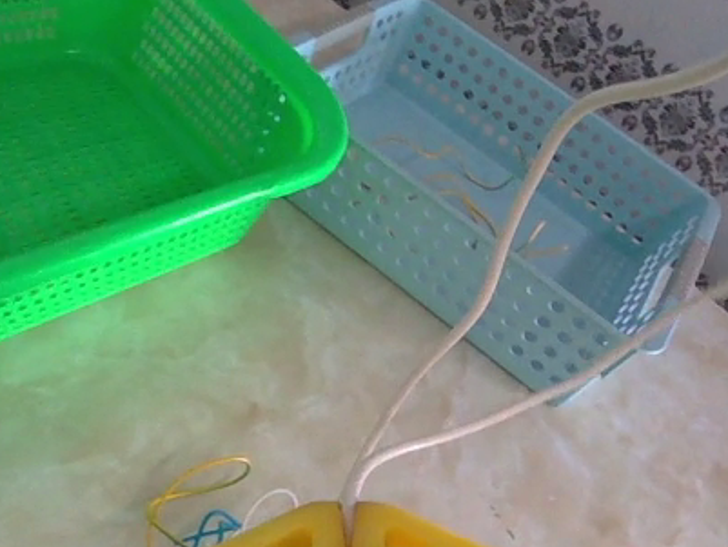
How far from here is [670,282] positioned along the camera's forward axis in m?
0.450

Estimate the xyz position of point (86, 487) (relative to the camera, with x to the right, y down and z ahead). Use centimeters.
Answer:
(-12.6, 9.7, 31.8)

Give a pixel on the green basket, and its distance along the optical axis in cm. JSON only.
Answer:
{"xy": [227, 113], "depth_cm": 45.4}

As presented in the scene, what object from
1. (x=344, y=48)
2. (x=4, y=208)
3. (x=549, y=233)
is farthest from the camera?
(x=549, y=233)

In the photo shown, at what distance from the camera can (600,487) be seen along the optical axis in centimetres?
42.8

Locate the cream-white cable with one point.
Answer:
(492, 278)

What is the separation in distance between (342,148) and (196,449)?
0.175 meters

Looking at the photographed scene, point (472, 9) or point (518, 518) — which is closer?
point (518, 518)

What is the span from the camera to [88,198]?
41.8 cm

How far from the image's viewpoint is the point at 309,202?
1.553 feet

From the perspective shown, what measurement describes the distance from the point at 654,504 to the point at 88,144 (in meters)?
0.415

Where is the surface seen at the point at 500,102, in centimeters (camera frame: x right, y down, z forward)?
(11.0, -13.8, 58.2)

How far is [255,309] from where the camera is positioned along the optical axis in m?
0.419

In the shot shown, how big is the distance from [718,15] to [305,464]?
1.603 ft

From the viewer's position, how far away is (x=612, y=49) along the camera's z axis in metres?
0.640

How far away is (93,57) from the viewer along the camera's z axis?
0.495m

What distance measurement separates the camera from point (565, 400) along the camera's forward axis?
453 millimetres

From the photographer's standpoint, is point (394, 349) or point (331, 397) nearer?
point (331, 397)

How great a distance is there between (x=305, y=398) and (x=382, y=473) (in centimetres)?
5.7

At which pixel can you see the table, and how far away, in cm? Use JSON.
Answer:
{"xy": [718, 531], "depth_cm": 43.9}
